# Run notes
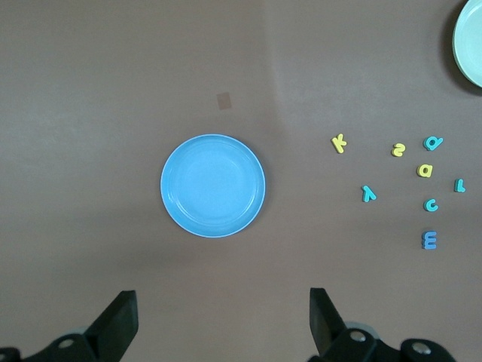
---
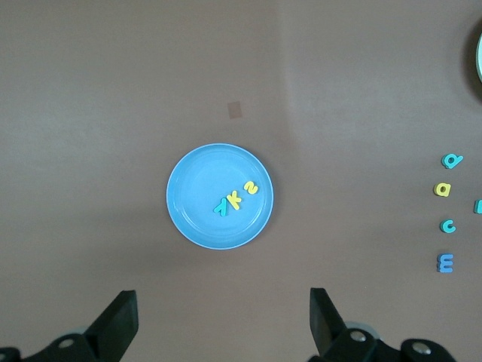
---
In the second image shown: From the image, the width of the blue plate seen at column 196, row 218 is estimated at 199 mm.
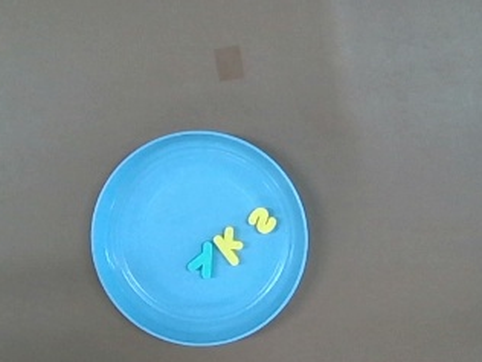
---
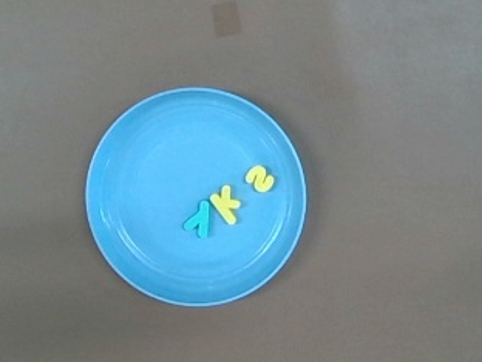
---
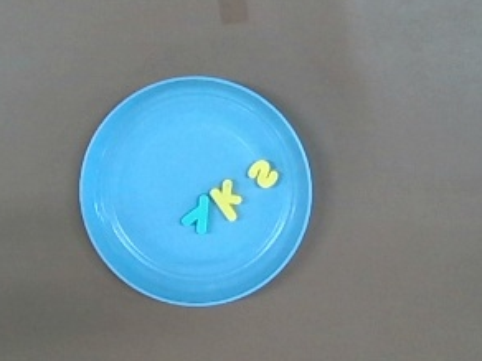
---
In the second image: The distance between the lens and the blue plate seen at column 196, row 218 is 558 mm.
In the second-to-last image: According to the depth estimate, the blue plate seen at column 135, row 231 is 554 mm from the camera.
